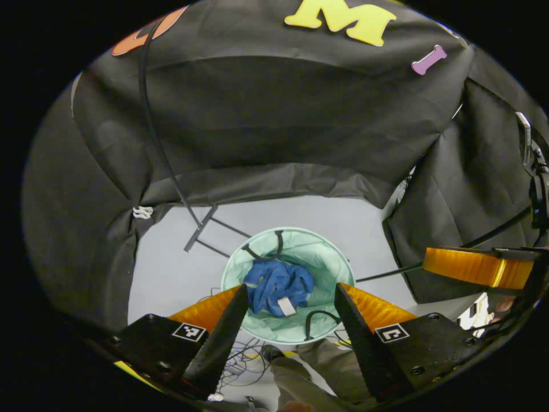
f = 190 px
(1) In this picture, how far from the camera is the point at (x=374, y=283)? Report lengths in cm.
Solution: About 82.5 centimeters.
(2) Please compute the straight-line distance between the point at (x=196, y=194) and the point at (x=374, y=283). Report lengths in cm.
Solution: About 115.4 centimeters.
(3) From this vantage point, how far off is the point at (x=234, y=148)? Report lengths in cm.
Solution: About 71.8 centimeters.
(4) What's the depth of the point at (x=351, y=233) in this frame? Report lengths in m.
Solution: About 1.000 meters.
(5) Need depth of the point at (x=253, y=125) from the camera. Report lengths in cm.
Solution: About 62.4 centimeters.
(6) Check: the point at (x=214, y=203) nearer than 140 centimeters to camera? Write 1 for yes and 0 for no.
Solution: 1
